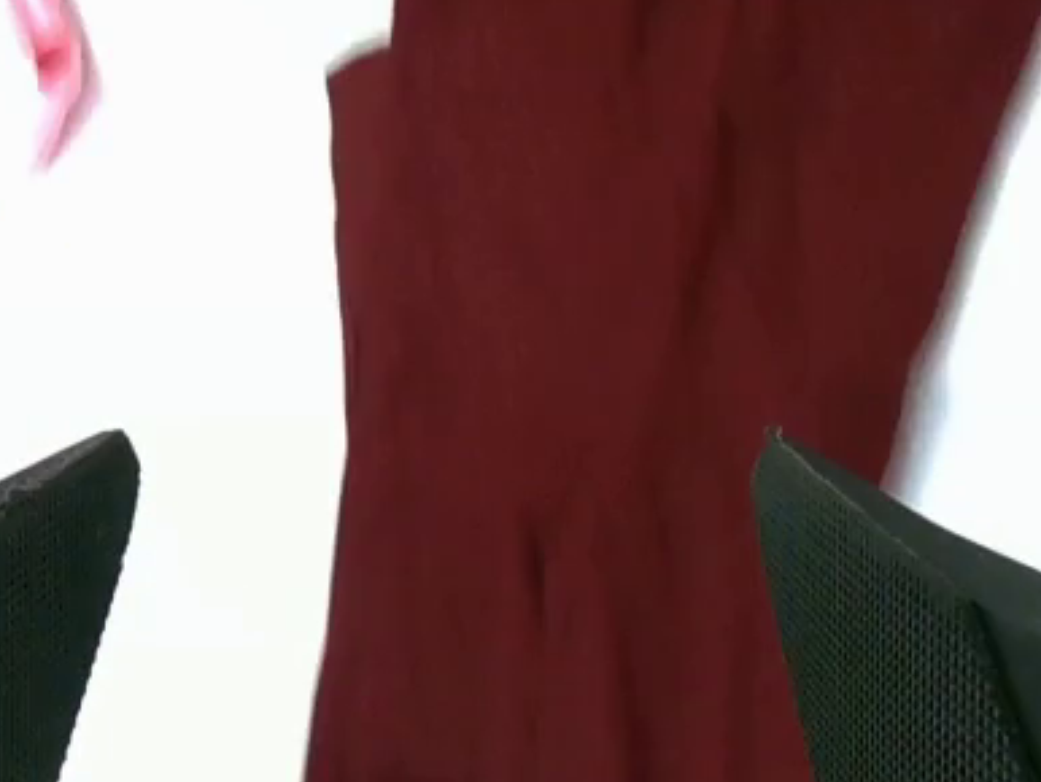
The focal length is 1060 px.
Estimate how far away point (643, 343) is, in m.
0.36
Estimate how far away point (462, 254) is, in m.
0.39
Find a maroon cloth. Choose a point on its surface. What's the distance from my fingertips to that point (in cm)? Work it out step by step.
Where the fingertips would meet: pixel (440, 457), depth ~ 14.9 cm
Maroon cloth: pixel (664, 141), depth ~ 35.6 cm
Forward = object depth - fingertip depth = 35.6 - 14.9 = 20.7 cm
Right of the fingertips ~ 6.7 cm
Down from the fingertips ~ -7.9 cm
Total distance = sqrt(forward**2 + right**2 + down**2) = sqrt(20.7**2 + 6.7**2 + (-7.9)**2) = 23.1 cm
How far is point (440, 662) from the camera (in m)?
0.39
